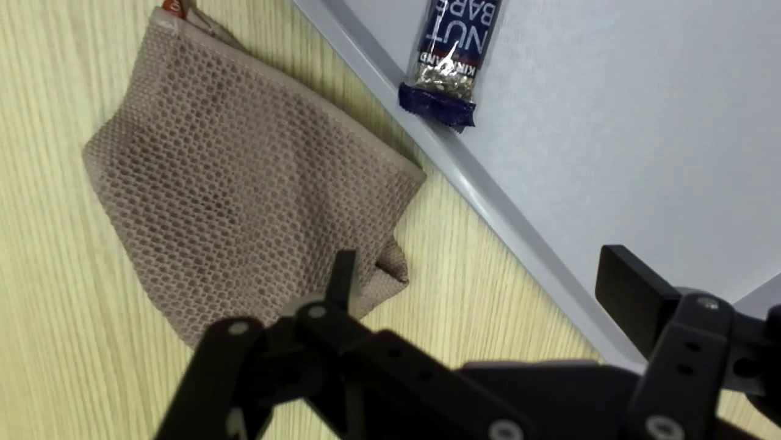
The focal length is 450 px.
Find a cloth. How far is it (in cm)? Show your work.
Position in the image: (248, 184)
Edges: (163, 314), (317, 95)
Size in the image = √((317 - 163)² + (314 - 95)²) = 268 px
True size ≈ 14.6 cm
Depth = focal length · true size / size in the image = 450 · 14.6 / 268 = 24.5 cm
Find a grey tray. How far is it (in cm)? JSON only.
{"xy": [619, 151], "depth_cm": 27.1}
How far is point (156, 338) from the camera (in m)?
0.306
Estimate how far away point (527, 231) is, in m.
0.280
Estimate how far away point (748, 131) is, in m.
0.270
